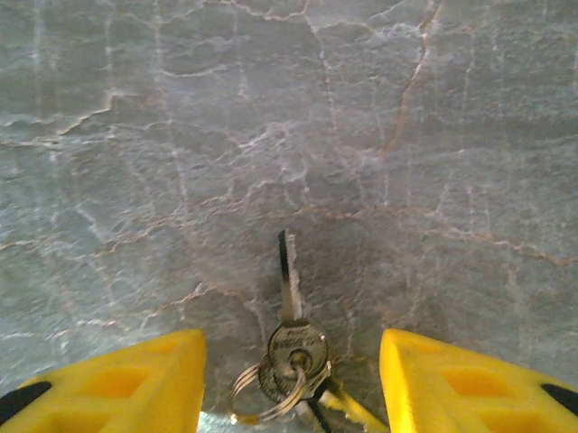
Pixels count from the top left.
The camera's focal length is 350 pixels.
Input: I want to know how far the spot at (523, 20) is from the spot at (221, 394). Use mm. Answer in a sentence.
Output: The actual distance between the spot at (523, 20) and the spot at (221, 394) is close to 128 mm.
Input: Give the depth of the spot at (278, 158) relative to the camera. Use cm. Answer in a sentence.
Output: The distance between the lens and the spot at (278, 158) is 9.5 cm.
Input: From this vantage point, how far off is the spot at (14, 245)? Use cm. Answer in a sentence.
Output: The spot at (14, 245) has a depth from the camera of 10.2 cm.
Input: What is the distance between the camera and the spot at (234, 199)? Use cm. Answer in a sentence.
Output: From the viewpoint of this photo, the spot at (234, 199) is 9.7 cm away.
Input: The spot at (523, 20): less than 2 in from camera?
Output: no
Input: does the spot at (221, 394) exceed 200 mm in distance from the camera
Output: no
